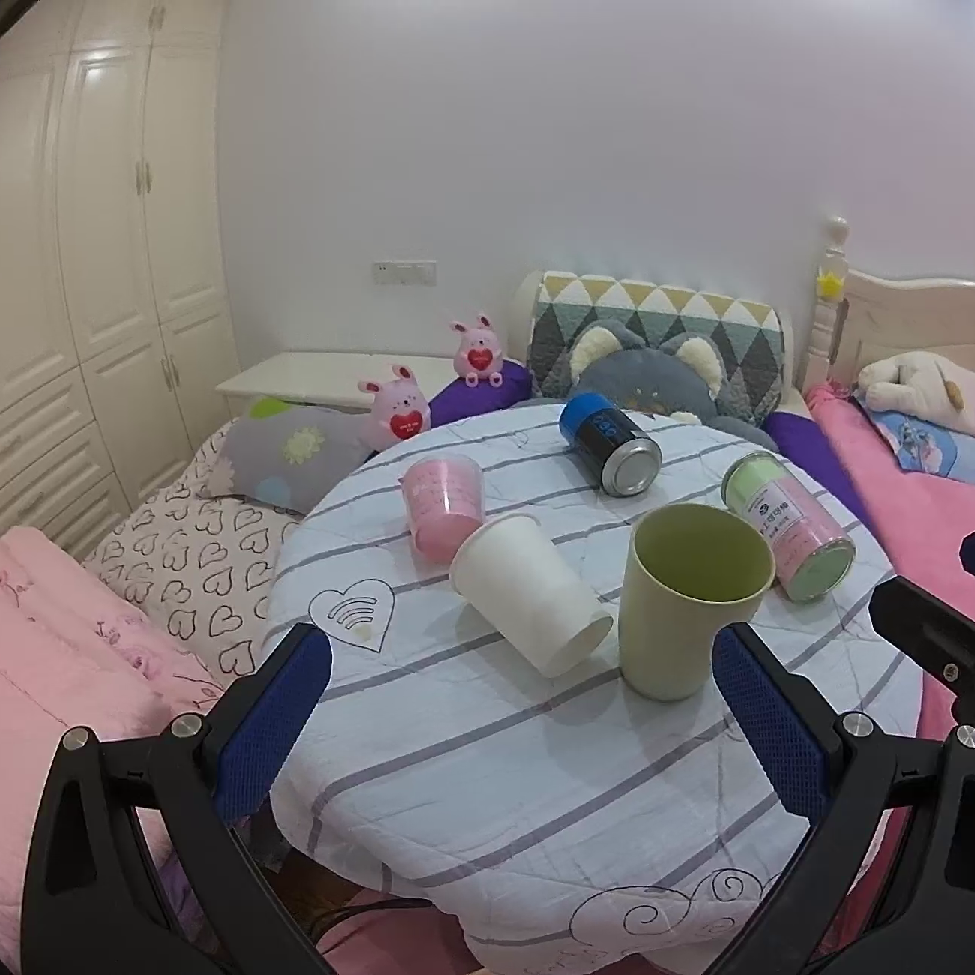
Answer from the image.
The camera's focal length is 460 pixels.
Prompt: Which direction, left or right, is a sideways-moving arm going if it passes over the pink cup located at (443, 507) before the green cup located at (691, 601)?
Response: right

Prompt: If the rule is 'grab the green cup located at (691, 601) unless it is closer to the camera than the blue can located at (608, 443)', should the green cup located at (691, 601) be grabbed?
Response: no

Prompt: Suppose the heart drawing was accidentally set down in the green cup located at (691, 601)'s spot. To return it, should it go right or left in this view?
Response: left

Prompt: If depth keying removed only the more distant of the pink cup located at (443, 507) and the green cup located at (691, 601), would the green cup located at (691, 601) stay in the picture?
Response: yes

Prompt: In standard image coordinates, is the x value of the pink-and-green can located at (792, 529) less than half the image width?
Response: no

Prompt: Which side of the pink-and-green can located at (792, 529) is the midpoint between the pink-and-green can located at (792, 529) and the heart drawing, right or left?
Response: left

